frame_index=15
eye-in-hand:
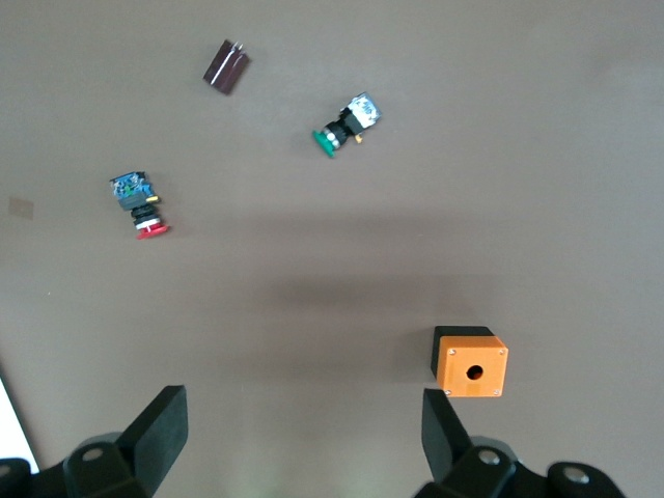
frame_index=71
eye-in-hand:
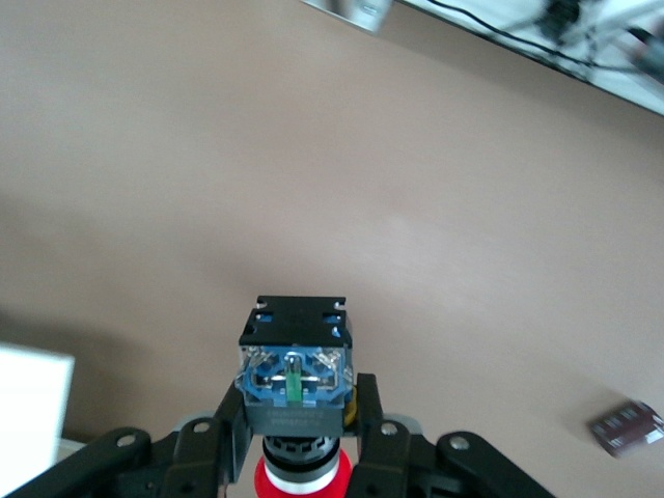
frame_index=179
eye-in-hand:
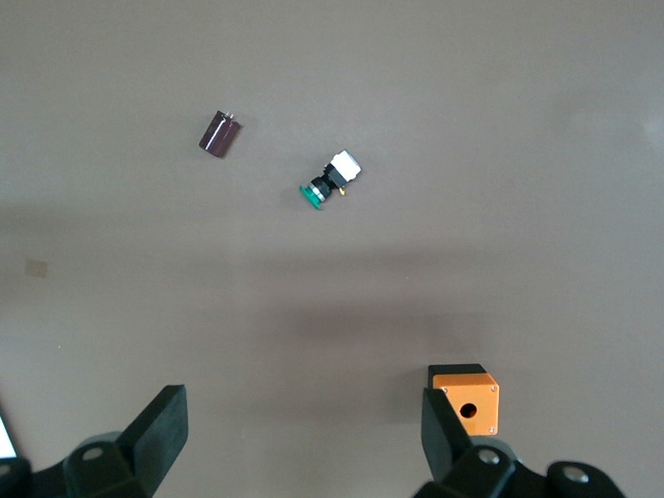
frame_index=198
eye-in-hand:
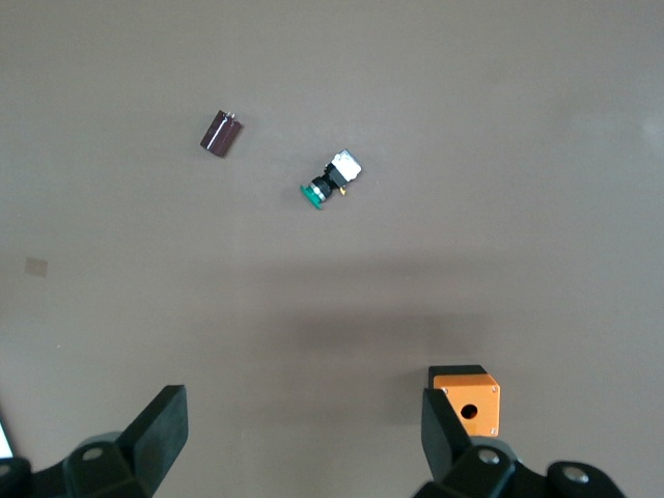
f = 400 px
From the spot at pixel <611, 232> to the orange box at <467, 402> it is 30.1 cm.
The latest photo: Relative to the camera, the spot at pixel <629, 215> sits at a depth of 53.5 cm.
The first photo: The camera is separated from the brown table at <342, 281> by 53.7 cm.
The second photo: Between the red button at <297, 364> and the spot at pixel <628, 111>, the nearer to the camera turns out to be the red button at <297, 364>.
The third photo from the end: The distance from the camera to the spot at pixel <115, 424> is 42.2 cm.
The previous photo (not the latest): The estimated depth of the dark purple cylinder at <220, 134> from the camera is 49.9 cm.
